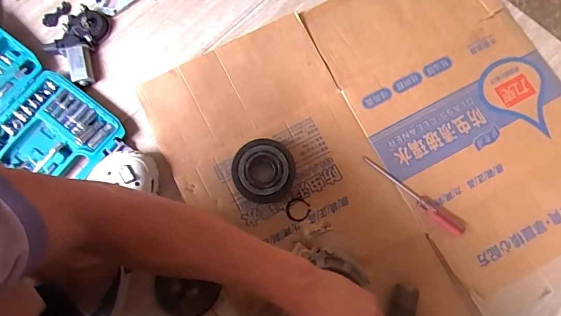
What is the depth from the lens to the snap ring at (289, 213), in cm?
64.8
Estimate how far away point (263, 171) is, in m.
0.620
